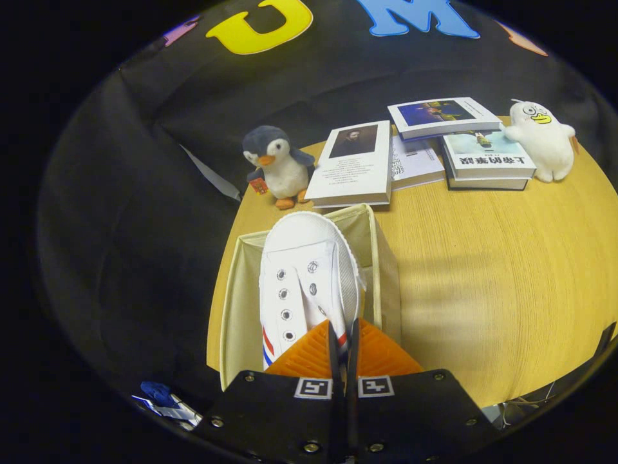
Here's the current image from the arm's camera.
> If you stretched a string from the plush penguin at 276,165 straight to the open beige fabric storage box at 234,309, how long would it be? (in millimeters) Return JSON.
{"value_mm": 345}
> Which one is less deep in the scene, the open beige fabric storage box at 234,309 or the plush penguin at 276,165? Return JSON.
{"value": "open beige fabric storage box"}
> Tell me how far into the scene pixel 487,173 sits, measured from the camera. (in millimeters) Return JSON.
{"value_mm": 254}
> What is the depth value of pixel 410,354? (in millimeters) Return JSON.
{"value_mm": 246}
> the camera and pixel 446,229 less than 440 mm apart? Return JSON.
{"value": true}
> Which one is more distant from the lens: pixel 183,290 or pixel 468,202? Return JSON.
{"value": "pixel 183,290"}
